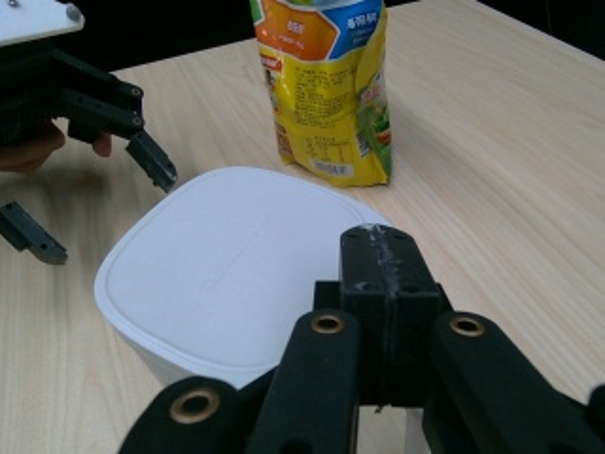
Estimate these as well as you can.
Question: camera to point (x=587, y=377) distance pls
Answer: Close to 19.9 centimetres.

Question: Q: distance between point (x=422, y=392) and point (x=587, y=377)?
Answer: approx 17.7 centimetres

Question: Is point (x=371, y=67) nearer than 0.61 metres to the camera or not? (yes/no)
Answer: Yes

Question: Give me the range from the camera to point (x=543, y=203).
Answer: Around 28.3 centimetres.

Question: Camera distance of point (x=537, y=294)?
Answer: About 23.4 centimetres.

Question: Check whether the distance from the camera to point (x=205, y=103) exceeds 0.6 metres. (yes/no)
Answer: No

